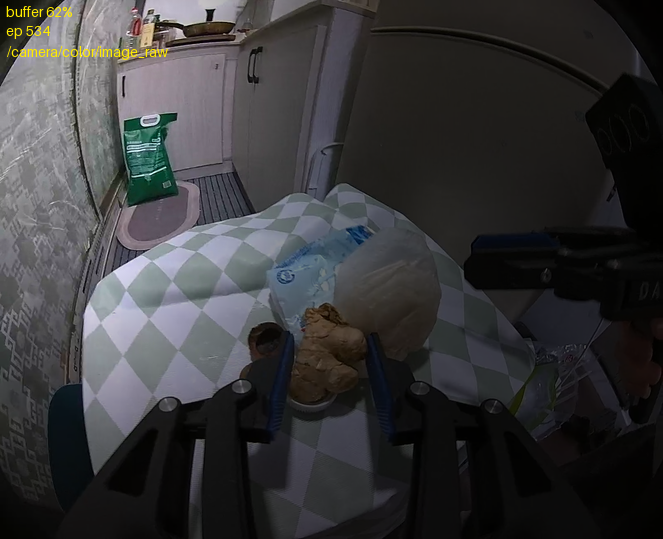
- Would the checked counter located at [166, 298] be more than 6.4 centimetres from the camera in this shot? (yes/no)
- yes
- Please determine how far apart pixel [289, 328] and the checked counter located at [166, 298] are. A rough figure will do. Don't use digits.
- nine centimetres
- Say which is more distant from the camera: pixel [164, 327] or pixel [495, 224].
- pixel [495, 224]
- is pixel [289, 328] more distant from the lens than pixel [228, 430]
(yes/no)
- yes
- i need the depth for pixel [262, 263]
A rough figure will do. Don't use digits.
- seventeen centimetres
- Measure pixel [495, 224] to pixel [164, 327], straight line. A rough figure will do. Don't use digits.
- thirty-one centimetres
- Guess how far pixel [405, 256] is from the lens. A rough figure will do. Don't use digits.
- thirteen centimetres
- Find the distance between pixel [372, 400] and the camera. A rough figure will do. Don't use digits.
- twelve centimetres
